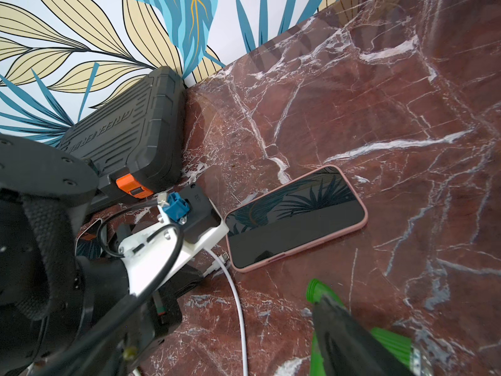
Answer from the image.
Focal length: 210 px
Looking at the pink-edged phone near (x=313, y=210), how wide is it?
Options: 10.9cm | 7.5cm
7.5cm
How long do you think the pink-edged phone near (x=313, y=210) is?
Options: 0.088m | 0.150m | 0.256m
0.150m
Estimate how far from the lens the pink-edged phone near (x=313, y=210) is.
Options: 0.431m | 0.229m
0.229m
